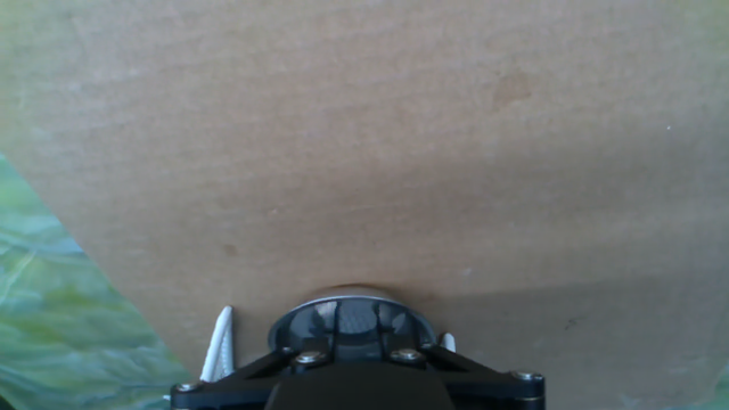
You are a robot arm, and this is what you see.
1. What depth would a depth sensor at the camera report for the spot at pixel (232, 224), in cm?
That's 21.1 cm.
2. distance from camera to the spot at pixel (193, 177), in cm?
19.4 cm or so.
3. Tell me how much more distant the spot at pixel (9, 338) is than the spot at pixel (43, 148). Answer in cm.
Around 10.0 cm deeper.
4. camera to the spot at pixel (235, 179) distance pls
Answer in cm.
Roughly 19.4 cm.
5. Can you tell how far the spot at pixel (186, 245) is from the camera, in cm?
Estimated at 22.1 cm.
